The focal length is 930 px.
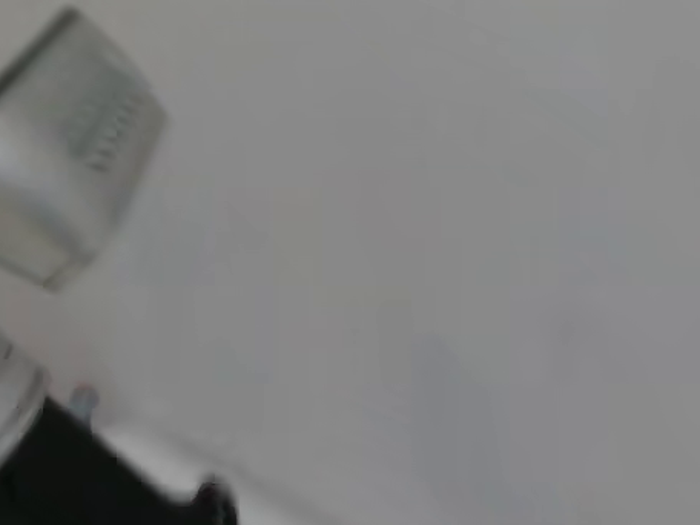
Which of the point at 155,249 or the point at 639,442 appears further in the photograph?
the point at 155,249

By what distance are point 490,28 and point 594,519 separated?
225 millimetres

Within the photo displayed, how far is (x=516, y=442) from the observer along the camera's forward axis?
0.45 metres

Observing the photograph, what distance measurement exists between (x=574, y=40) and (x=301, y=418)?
0.30 meters

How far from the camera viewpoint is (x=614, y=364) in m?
0.40

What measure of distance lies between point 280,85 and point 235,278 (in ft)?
0.46

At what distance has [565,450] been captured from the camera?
431 millimetres

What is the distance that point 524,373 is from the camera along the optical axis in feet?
1.43

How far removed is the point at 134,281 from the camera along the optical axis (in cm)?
64.8

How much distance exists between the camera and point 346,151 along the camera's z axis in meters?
0.47

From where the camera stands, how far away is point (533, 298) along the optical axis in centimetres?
41.7

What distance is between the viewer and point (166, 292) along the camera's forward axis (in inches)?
24.67

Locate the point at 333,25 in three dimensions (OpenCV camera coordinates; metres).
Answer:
(-0.008, -0.112, 0.440)

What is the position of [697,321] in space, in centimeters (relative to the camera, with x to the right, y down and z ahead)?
(13.3, 2.3, 36.3)

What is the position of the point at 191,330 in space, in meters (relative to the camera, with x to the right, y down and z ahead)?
(-0.107, 0.046, 0.624)

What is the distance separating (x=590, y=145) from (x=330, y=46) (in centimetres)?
14.1

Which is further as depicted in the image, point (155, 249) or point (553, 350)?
point (155, 249)

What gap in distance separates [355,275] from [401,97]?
0.11 meters

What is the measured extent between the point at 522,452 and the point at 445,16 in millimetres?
208

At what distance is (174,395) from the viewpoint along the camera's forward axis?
669 millimetres

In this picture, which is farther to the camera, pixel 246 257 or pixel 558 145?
pixel 246 257
